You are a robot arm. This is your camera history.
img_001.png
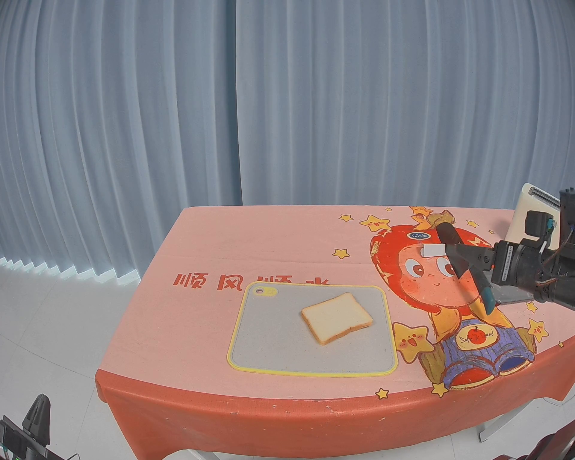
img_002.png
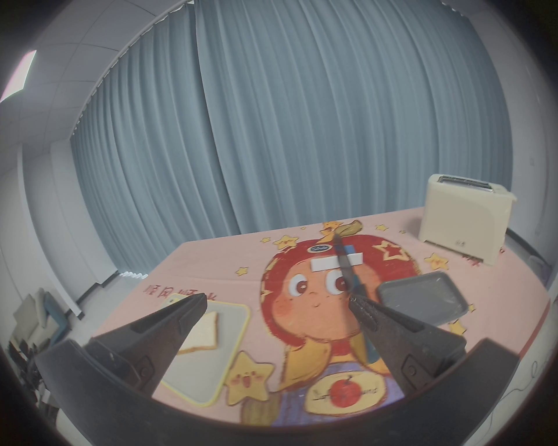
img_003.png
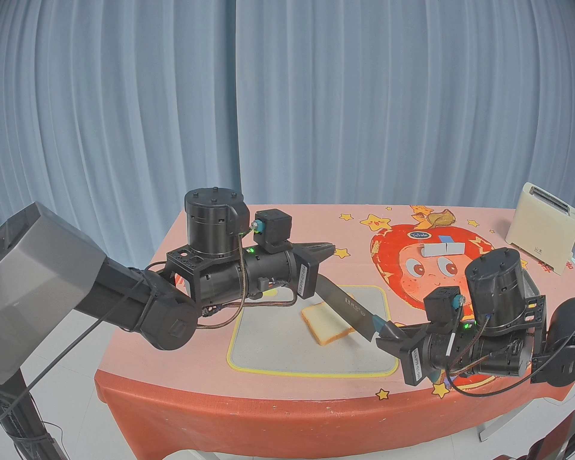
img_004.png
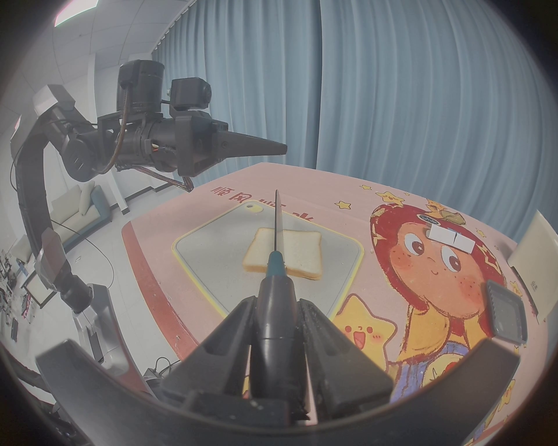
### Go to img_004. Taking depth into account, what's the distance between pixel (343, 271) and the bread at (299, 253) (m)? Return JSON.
{"estimate_m": 0.062}

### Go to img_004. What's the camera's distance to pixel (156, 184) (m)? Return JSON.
{"estimate_m": 2.506}

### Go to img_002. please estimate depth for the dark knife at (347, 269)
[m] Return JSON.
{"estimate_m": 0.260}

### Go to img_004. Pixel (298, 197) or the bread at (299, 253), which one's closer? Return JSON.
{"estimate": "bread at (299, 253)"}

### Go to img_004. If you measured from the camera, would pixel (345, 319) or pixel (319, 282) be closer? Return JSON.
{"estimate": "pixel (345, 319)"}

